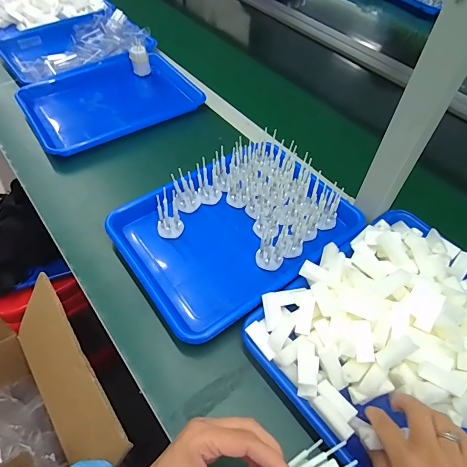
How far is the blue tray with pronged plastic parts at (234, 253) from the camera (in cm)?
52.1
